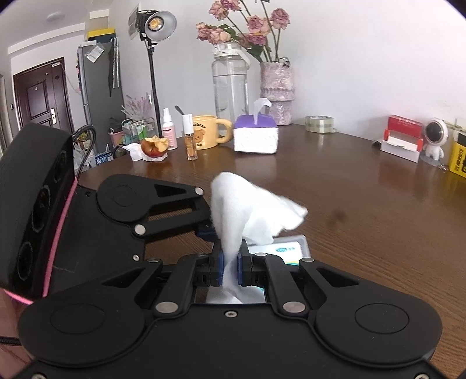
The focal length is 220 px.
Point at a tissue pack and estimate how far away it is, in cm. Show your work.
Location: (259, 137)
Edges: (233, 131), (278, 134)
Apparent size = √((278 − 233)² + (134 − 131)²) = 45 px
Real size ≈ 10.2 cm
Distance from the camera = focal length × real size / apparent size = 220 × 10.2 / 45 = 49.9 cm
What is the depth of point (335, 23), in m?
0.521
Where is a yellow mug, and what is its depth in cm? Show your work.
Location: (206, 125)
Edges: (212, 115), (214, 146)
Apparent size = √((214 − 212)² + (146 − 115)²) = 31 px
Real size ≈ 8.5 cm
Distance from the camera = focal length × real size / apparent size = 220 × 8.5 / 31 = 60.3 cm
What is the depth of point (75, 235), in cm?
11.2
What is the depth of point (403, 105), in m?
0.486
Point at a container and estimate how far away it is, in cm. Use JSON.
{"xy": [230, 66], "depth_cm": 57.5}
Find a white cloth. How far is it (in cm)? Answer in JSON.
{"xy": [248, 212], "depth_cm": 13.8}
